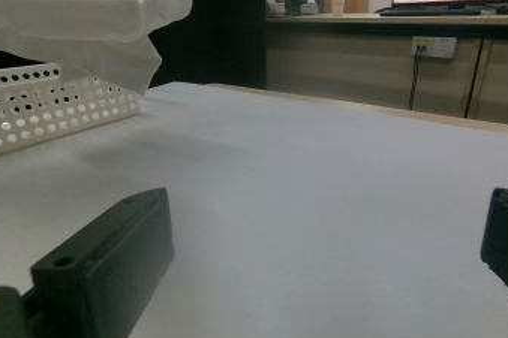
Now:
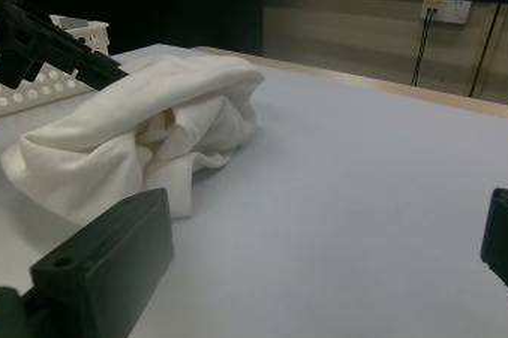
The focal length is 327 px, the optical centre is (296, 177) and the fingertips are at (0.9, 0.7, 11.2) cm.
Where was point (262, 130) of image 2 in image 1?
[268, 145]
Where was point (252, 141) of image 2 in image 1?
[260, 153]
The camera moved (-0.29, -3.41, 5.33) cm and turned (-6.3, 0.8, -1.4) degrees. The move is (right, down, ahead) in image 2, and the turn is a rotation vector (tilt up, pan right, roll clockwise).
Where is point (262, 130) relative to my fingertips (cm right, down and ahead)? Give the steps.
In image 1: (268, 145)
Lens distortion: small
Corrected for the turn = (268, 145) rotated by (6.3, -0.8, 1.4) degrees = (264, 107)
Parallax in y = 107 - 130 = -23 px
Pixels from centre = 107 - 177 = -70 px
Depth = (focal length · move down - pixels from centre · move ahead) / parallax = (327 · (-3.41) - (-70) · 5.33) / (-23) = (-1115.07 - (-373.1)) / (-23) = -741.97 / (-23) = 32.3 cm
Right of the camera = (x - centre x) · depth / focal length = (262 - 296) · 32.3 / 327 = -3.4 cm
Down from the camera = (y - centre y) · depth / focal length = (130 - 177) · 32.3 / 327 = -4.6 cm
Offset = (right, down, depth) - fingertips = (-3.4, -4.6, 32.3) - (0.9, 0.7, 11.2) = (-4.3, -5.3, 21.1) cm
Between the fingers? no
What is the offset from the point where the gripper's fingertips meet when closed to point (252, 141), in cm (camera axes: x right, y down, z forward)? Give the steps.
In image 1: (260, 153)
Lens distortion: small
Corrected for the turn = (260, 153) rotated by (6.3, -0.8, 1.4) degrees = (256, 115)
Parallax in y = 115 - 141 = -26 px
Pixels from centre = 115 - 177 = -62 px
Depth = (focal length · move down - pixels from centre · move ahead) / parallax = (327 · (-3.41) - (-62) · 5.33) / (-26) = (-1115.07 - (-330.46)) / (-26) = -784.61 / (-26) = 30.2 cm
Right of the camera = (x - centre x) · depth / focal length = (252 - 296) · 30.2 / 327 = -4.1 cm
Down from the camera = (y - centre y) · depth / focal length = (141 - 177) · 30.2 / 327 = -3.3 cm
Offset = (right, down, depth) - fingertips = (-4.1, -3.3, 30.2) - (0.9, 0.7, 11.2) = (-5.0, -4.0, 19.0) cm
Between the fingers? no
